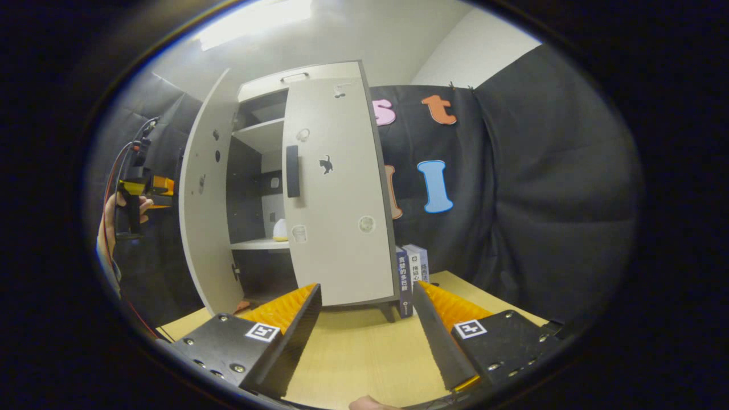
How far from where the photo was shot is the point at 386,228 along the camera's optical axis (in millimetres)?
454

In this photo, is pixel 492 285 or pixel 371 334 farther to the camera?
pixel 492 285

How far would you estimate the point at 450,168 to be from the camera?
915 millimetres

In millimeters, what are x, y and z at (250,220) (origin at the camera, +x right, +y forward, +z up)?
(-464, 633, -52)

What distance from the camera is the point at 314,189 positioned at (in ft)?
1.42

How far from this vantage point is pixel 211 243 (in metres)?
0.37

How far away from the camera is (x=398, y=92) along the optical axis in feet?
3.10

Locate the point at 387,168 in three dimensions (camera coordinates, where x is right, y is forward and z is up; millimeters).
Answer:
(114, 921, 239)

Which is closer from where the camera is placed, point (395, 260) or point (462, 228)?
point (395, 260)

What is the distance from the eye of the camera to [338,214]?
0.44 metres

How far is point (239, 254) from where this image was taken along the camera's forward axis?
0.50m

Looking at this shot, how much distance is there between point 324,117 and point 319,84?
0.20 meters

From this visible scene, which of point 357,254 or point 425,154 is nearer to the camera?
point 357,254

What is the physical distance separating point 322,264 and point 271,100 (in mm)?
729

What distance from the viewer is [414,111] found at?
93.2cm

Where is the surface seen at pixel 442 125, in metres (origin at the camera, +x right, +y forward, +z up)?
(0.464, 0.920, 0.572)

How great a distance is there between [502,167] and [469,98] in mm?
606

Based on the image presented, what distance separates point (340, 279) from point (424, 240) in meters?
0.62

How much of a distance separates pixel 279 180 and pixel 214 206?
0.38m

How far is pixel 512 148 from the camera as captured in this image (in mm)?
733

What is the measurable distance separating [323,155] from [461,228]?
0.83 meters
